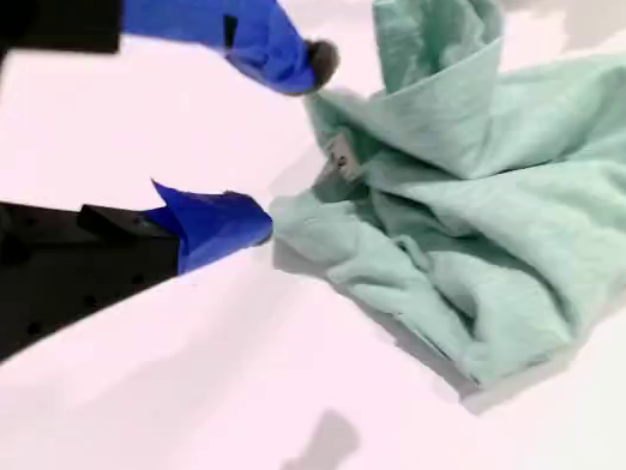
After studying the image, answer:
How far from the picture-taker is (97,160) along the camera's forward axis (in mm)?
309

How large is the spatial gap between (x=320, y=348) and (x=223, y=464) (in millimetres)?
49

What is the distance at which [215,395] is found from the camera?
0.180 meters

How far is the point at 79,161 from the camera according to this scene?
314mm

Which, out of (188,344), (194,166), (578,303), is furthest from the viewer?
(194,166)

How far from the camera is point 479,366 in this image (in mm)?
143

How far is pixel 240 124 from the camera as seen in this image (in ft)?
0.950

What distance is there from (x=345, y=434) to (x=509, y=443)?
4.6cm

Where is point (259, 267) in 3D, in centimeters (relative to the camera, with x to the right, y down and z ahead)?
(-2.2, 1.5, 21.4)

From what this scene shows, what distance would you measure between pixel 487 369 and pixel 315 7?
12.00 inches

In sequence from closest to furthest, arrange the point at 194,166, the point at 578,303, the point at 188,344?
the point at 578,303 → the point at 188,344 → the point at 194,166

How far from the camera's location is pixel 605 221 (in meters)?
0.154

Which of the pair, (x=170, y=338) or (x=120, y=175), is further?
(x=120, y=175)

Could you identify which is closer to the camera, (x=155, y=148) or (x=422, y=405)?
(x=422, y=405)

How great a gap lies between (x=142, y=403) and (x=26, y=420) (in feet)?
0.158

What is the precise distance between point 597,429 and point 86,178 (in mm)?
276

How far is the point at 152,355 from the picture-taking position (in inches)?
7.89

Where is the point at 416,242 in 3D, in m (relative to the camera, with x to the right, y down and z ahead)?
(0.036, 0.003, 0.177)

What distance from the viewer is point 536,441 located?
0.140 meters

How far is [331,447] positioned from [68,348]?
125 millimetres

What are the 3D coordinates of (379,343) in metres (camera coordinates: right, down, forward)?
(0.022, 0.040, 0.173)

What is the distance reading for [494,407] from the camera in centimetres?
14.9

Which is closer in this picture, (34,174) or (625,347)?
(625,347)
